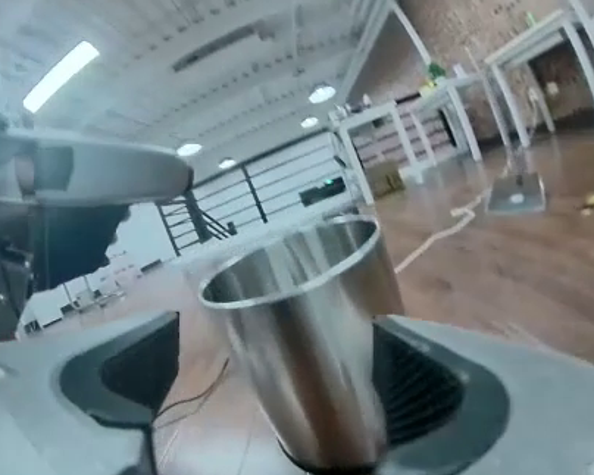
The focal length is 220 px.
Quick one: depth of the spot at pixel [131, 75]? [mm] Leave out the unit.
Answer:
2009
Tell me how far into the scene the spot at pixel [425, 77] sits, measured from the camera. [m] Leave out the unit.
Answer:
2.551
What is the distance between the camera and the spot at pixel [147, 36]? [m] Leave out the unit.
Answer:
1.669
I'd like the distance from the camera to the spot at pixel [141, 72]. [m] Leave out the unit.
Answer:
2.015
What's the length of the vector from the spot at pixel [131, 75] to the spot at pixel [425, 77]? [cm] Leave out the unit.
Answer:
426.6
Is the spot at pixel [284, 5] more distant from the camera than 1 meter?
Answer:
yes
